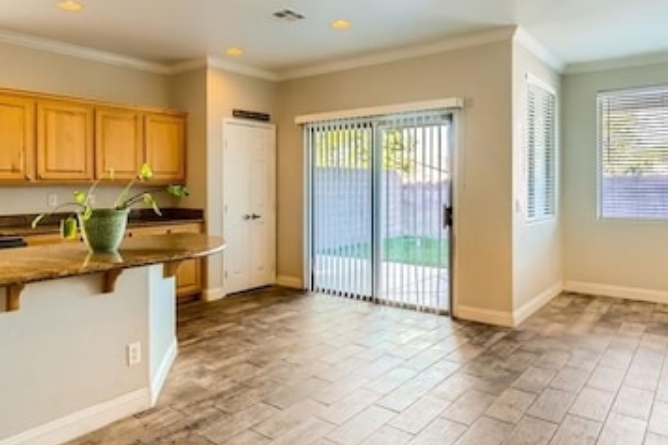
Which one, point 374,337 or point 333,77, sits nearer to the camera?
point 374,337

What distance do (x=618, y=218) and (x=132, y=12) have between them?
5.64m

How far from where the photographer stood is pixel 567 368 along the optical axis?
12.8ft

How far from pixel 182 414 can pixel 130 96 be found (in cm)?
376

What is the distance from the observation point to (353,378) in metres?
3.55

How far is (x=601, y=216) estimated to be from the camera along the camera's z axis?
6.17 m

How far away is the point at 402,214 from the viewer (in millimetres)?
5386

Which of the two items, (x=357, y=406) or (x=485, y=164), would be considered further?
(x=485, y=164)

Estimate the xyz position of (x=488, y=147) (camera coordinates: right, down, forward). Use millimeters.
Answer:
(1428, -735, 4814)

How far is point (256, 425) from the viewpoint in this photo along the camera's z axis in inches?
112

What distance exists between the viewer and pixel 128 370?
9.39 ft

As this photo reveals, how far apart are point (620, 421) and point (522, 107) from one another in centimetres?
287

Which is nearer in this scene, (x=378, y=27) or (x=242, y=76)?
(x=378, y=27)

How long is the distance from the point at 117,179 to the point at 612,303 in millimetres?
5565

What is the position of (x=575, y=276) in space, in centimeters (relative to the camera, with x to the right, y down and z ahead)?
(285, 61, 642)

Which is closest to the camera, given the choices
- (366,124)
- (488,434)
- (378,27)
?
(488,434)

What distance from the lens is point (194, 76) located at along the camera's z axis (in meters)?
5.42

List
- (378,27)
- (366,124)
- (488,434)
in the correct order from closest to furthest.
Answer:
(488,434) → (378,27) → (366,124)

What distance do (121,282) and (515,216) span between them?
3.55 m

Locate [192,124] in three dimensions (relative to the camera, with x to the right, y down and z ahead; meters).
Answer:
(-1.66, -1.14, 5.47)

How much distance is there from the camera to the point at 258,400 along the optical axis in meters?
3.15

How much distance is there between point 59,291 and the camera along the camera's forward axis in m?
2.47

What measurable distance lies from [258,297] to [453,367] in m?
2.56
